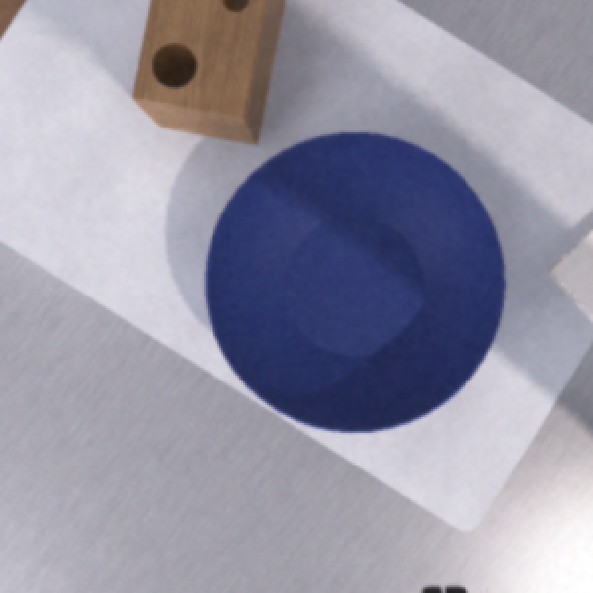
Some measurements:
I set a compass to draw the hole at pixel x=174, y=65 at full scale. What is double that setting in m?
0.025 metres

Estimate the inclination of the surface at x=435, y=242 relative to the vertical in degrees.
52 deg

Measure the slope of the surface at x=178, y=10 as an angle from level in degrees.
0 deg

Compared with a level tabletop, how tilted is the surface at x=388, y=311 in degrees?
0 deg

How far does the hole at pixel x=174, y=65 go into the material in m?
0.032 metres

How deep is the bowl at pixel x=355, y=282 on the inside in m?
0.051 metres

